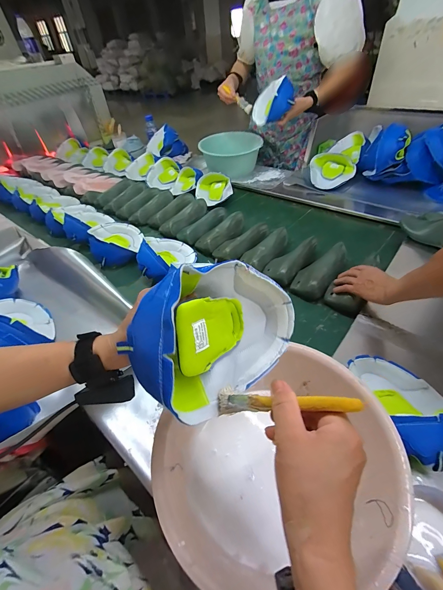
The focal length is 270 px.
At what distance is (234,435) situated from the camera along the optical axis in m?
0.463

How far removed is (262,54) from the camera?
1.161 metres

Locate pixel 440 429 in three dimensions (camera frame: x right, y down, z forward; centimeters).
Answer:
(32.6, 20.0, 40.4)

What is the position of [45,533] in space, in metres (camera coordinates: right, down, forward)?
(-0.198, 0.269, 0.306)

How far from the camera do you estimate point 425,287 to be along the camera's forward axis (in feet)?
1.544

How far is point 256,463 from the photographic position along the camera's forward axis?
0.428 meters

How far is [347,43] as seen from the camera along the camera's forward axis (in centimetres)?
105.4

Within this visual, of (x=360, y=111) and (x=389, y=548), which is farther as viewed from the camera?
(x=360, y=111)

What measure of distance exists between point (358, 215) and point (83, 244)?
1054 mm

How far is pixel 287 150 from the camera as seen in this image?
55.33 inches

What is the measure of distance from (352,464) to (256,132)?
61.97 inches

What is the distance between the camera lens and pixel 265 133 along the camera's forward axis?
1.402m

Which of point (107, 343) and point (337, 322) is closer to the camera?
point (107, 343)

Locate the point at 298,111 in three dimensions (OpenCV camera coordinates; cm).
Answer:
(31.8, -76.1, 112.5)

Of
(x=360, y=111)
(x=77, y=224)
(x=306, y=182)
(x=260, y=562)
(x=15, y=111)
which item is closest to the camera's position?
(x=260, y=562)

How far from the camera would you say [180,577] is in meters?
0.379

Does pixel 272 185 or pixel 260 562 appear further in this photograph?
pixel 272 185

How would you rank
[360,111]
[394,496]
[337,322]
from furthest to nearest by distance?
[360,111]
[337,322]
[394,496]

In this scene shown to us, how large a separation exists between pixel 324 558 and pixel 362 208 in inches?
49.10

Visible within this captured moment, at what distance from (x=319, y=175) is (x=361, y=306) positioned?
0.782m

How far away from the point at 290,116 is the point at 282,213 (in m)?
0.406

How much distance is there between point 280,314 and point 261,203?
0.953 m

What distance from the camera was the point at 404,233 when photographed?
0.914 meters
